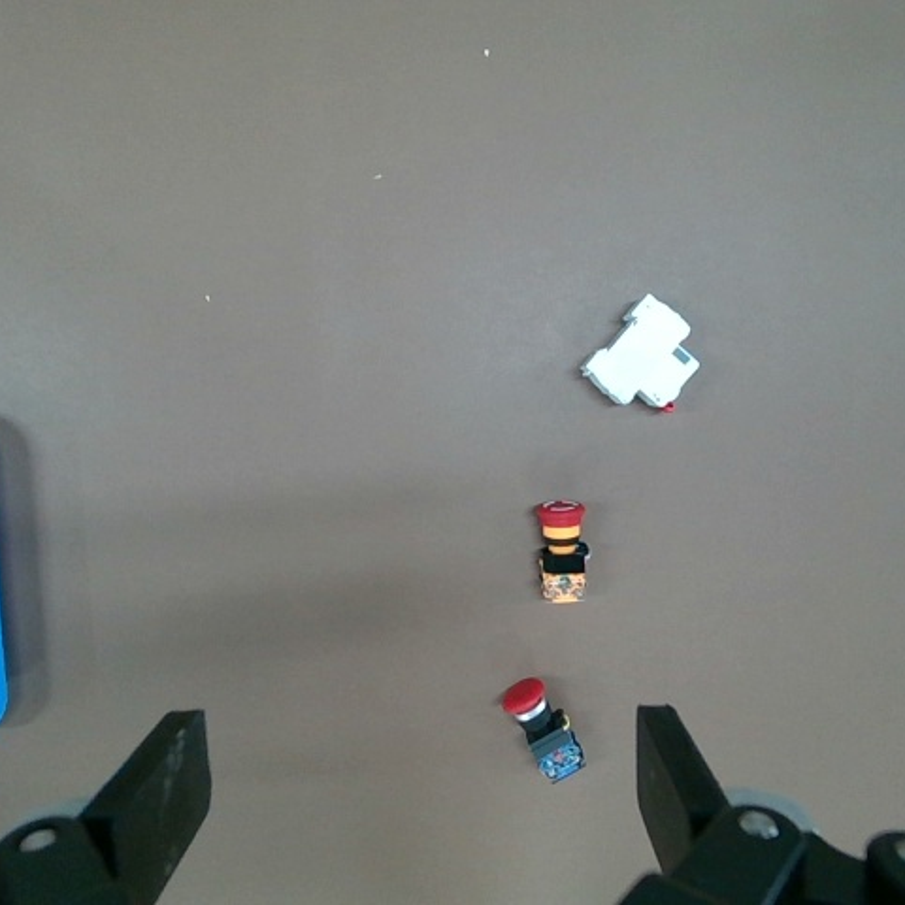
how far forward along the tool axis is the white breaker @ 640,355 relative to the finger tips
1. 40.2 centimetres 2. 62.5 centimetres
1
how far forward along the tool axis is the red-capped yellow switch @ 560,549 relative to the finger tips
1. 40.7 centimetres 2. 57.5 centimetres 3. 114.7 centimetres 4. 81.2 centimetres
1
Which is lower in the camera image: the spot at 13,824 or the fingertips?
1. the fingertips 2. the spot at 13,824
2
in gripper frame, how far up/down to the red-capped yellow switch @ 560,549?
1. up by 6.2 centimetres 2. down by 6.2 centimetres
2
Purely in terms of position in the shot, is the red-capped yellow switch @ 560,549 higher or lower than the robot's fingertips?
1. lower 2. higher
2
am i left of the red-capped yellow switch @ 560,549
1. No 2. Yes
2
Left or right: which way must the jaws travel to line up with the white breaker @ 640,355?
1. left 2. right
2
